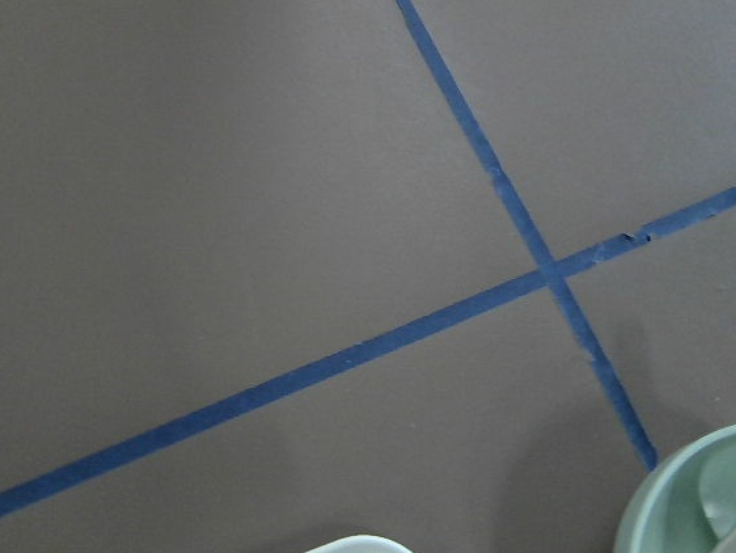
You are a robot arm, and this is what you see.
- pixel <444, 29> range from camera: 34.4 centimetres
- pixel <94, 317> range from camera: 29.2 centimetres
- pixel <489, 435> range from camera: 28.5 centimetres
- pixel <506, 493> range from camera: 27.9 centimetres
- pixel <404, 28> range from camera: 34.3 centimetres
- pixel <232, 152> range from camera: 31.8 centimetres
